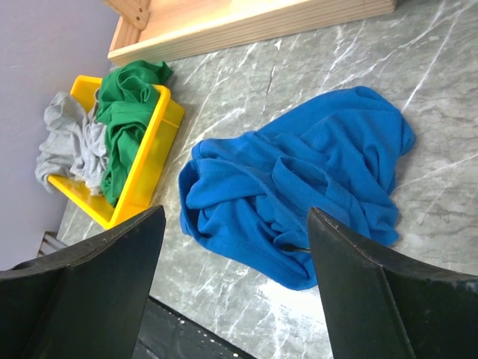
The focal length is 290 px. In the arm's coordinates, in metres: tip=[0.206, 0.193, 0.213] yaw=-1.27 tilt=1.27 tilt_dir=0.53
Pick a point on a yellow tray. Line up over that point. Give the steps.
Yellow tray: pixel (142, 181)
Going straight down, the gripper lands at: (356, 245)
Gap right in the image ≈ -0.318 m
Gap up in the image ≈ 0.114 m
Image right, in the arm's axes = (cos(yaw), sin(yaw)) = (cos(-1.27), sin(-1.27)) = (0.296, -0.955)
Image up, in the arm's axes = (-sin(yaw), cos(yaw)) = (0.955, 0.296)
Move = gap right × image right + gap up × image up = -0.318 × (0.296, -0.955) + 0.114 × (0.955, 0.296) = (0.015, 0.337) m
New position = tip + move = (0.206, 0.193) + (0.015, 0.337) = (0.221, 0.530) m
Distance to move = √(0.015² + 0.337²) = 0.337 m
Lined up to begin with (within 0.02 m)? 0.337 ≥ 0.02, so no
